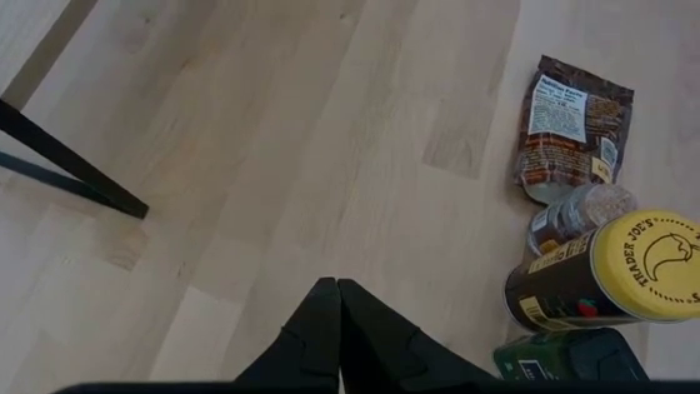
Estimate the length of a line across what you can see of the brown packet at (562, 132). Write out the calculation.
True size ≈ 7.4 cm
Edge pixels: (520, 124), (624, 145)
Size in pixels = √((624 − 520)² + (145 − 124)²) = 106 px
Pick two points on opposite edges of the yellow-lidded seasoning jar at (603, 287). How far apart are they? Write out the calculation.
True size ≈ 4.5 cm
Edge pixels: (599, 229), (607, 324)
Size in pixels = √((607 − 599)² + (324 − 229)²) = 95 px
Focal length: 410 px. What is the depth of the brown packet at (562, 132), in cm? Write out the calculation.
Depth = focal length × true size ÷ size in pixels = 410 × 7.4 ÷ 106 = 28.6 cm
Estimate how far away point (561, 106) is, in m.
0.306
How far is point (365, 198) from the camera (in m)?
0.302
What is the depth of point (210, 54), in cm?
34.9
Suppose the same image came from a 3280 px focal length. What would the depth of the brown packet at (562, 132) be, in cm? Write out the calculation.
Depth = focal length × true size ÷ size in pixels = 3280 × 7.4 ÷ 106 = 229.0 cm
